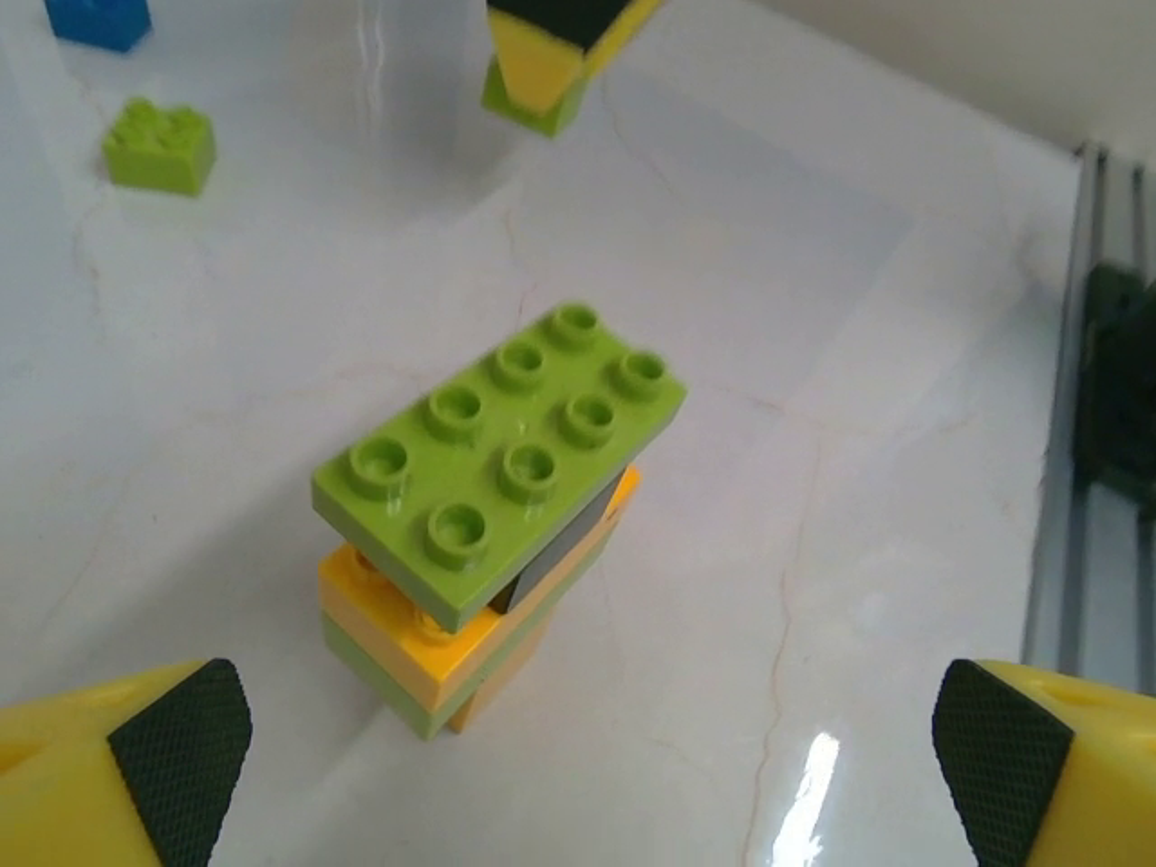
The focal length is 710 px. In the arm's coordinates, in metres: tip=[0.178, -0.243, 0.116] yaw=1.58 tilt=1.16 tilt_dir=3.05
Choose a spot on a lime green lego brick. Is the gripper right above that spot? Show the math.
Lime green lego brick: at (459, 488)
Where the gripper would land: (491, 847)
Error right in the image ~ -0.021 m
Error up in the image ~ 0.031 m
Image right, in the arm's axes = (cos(yaw), sin(yaw)) = (cos(1.58), sin(1.58)) = (-0.009, 1.000)
Image up, in the arm's axes = (-sin(yaw), cos(yaw)) = (-1.000, -0.009)
Move = error right * image right + error up * image up = -0.021 * (-0.009, 1.000) + 0.031 * (-1.000, -0.009) = (-0.031, -0.021) m
New position = tip + move = (0.178, -0.243) + (-0.031, -0.021) = (0.147, -0.264) m
Length of the move = sqrt((-0.031)**2 + (-0.021)**2) = 0.037 m
Lined up (within 0.02 m)? 0.037 >= 0.02, so no
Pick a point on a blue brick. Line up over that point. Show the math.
Blue brick: at (114, 26)
Where the gripper would land: (491, 847)
Error right in the image ~ -0.205 m
Error up in the image ~ 0.321 m
Image right, in the arm's axes = (cos(yaw), sin(yaw)) = (cos(1.58), sin(1.58)) = (-0.009, 1.000)
Image up, in the arm's axes = (-sin(yaw), cos(yaw)) = (-1.000, -0.009)
Move = error right * image right + error up * image up = -0.205 * (-0.009, 1.000) + 0.321 * (-1.000, -0.009) = (-0.319, -0.208) m
New position = tip + move = (0.178, -0.243) + (-0.319, -0.208) = (-0.141, -0.451) m
Length of the move = sqrt((-0.319)**2 + (-0.208)**2) = 0.381 m
Lined up already (within 0.02 m)? 0.381 >= 0.02, so no
